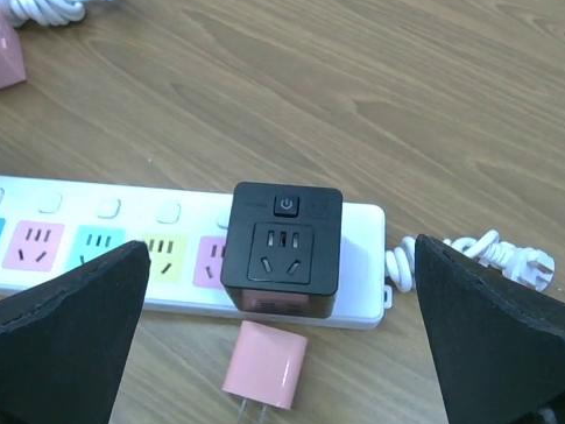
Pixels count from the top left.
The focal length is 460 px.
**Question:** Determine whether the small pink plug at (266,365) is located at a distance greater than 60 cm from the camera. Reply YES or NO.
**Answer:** NO.

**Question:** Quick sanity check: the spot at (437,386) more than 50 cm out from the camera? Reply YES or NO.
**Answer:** NO.

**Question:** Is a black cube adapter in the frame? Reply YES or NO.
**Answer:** YES.

